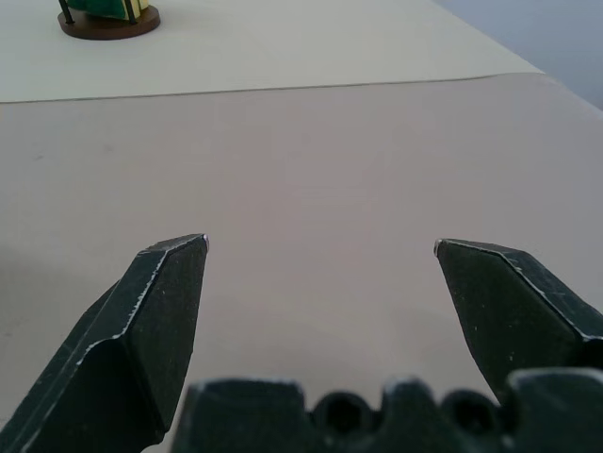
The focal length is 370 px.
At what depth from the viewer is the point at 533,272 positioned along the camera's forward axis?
6.9 centimetres

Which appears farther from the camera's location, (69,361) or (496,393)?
(496,393)

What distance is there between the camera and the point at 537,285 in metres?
0.07

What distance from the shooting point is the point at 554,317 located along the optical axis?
0.06m

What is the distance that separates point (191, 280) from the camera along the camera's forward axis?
86 mm

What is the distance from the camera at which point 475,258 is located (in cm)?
8.3

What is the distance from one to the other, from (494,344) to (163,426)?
6.7 cm

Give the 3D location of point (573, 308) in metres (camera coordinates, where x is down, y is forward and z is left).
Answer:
(0.014, 0.062, -0.047)

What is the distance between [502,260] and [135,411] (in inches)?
2.87

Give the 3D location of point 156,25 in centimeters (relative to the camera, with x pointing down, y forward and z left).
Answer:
(-23.5, 43.0, 16.2)

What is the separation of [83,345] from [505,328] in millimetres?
76

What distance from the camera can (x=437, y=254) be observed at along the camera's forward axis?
10.3 cm

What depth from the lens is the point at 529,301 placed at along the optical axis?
0.07 meters

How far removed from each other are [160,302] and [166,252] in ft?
0.04

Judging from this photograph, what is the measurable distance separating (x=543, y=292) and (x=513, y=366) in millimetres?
16

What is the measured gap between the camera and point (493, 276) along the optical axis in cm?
7.6

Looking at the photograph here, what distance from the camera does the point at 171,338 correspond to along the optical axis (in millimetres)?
72

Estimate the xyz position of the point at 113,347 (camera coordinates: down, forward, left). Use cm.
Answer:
(1.9, 5.6, 2.8)
